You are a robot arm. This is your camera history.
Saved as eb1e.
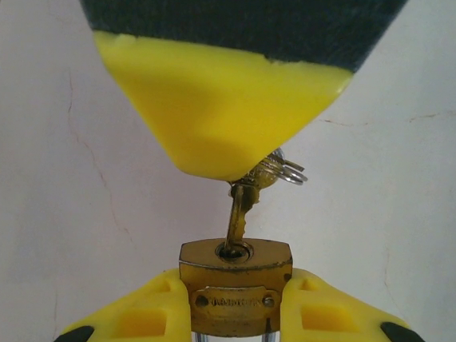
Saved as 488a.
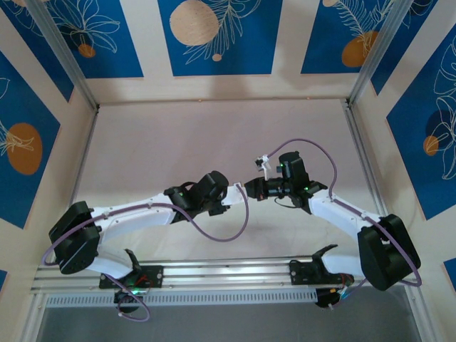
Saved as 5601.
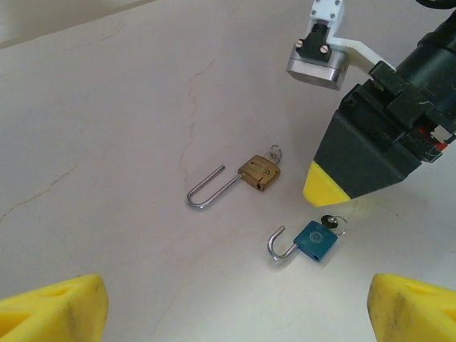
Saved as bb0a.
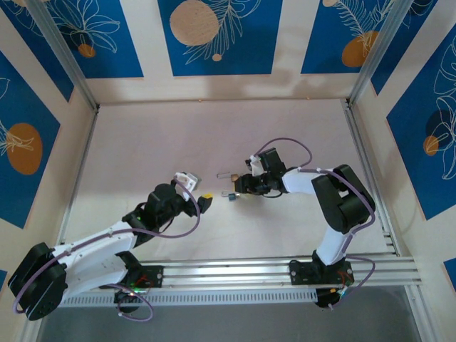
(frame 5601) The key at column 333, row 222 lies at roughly 10.0 inches from the camera.
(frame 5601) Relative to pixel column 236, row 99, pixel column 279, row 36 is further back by 3.7 inches.
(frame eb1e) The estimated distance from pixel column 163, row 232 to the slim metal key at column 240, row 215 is 7.3 inches.
